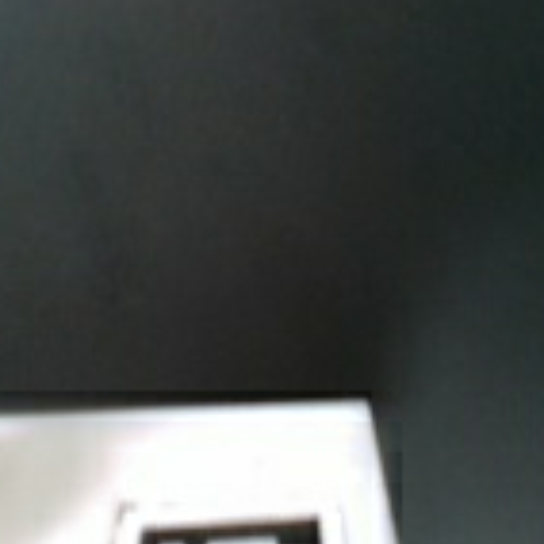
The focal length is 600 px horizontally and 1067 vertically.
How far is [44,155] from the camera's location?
101 millimetres

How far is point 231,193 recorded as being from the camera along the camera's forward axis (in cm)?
10.0

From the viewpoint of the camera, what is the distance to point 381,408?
10.4 cm

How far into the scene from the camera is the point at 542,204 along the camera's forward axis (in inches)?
3.89

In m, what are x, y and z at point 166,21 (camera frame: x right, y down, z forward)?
(-0.017, -0.022, 0.097)

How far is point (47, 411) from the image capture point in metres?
0.106

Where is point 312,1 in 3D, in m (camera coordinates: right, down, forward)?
(0.006, -0.024, 0.096)

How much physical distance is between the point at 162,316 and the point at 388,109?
42 millimetres

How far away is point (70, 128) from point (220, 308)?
0.029 metres

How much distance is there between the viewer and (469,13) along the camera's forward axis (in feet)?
0.313

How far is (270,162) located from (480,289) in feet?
0.122

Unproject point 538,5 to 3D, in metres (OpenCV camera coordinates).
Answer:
(0.042, -0.023, 0.095)

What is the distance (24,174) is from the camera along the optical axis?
101mm

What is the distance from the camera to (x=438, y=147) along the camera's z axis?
9.8cm

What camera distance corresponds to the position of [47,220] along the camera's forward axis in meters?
0.102

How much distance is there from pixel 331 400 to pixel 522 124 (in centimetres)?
4.0

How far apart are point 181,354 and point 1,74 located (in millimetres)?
38
